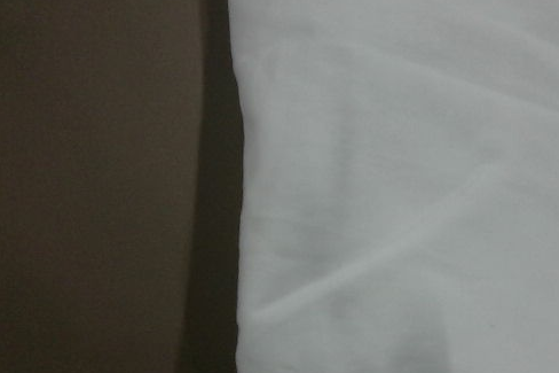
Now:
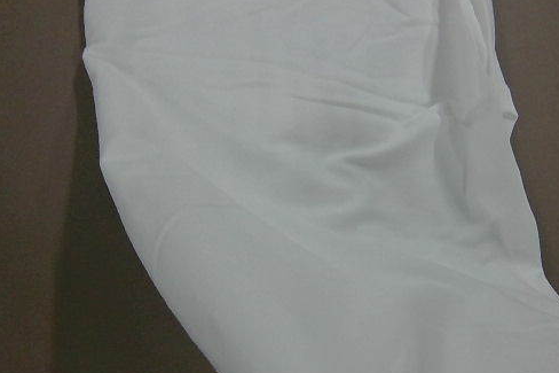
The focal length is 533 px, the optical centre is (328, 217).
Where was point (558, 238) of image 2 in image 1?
out of view
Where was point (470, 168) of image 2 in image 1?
out of view
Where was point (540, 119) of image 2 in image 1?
out of view
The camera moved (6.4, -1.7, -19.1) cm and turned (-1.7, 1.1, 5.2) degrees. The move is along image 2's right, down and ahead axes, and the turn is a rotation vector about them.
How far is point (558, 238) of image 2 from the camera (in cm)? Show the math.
Match in image 1: out of view, so can't triangulate
Depth ≈ 44.8 cm
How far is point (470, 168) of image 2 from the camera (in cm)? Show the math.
Match in image 1: out of view, so can't triangulate
Depth ≈ 42.1 cm
